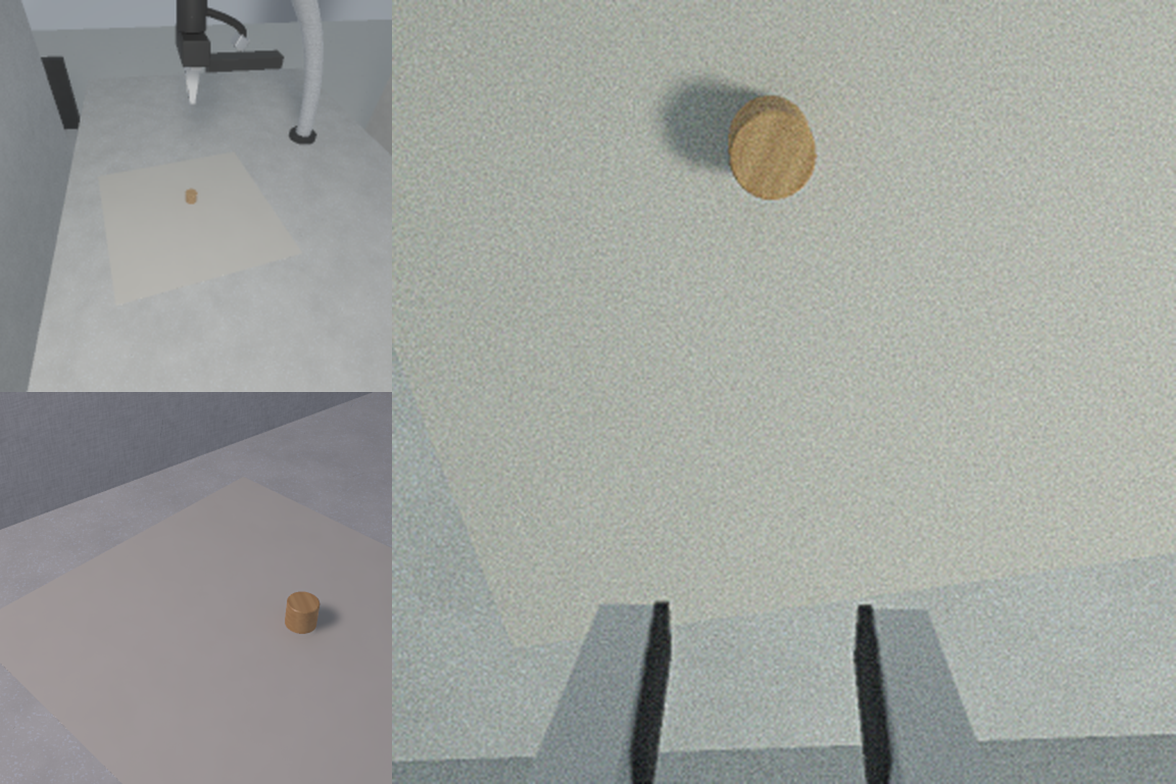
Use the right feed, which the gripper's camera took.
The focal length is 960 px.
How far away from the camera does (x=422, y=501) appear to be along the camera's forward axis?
0.446 meters

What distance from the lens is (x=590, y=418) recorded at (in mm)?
431

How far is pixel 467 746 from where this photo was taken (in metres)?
0.520

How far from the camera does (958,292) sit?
0.414 metres

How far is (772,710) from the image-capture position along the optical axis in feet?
1.701

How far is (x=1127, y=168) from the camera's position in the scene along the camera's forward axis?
1.295 feet

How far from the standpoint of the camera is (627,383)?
424 millimetres

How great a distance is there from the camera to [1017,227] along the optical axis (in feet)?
1.322

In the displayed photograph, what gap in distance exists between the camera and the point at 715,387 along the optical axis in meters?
0.428
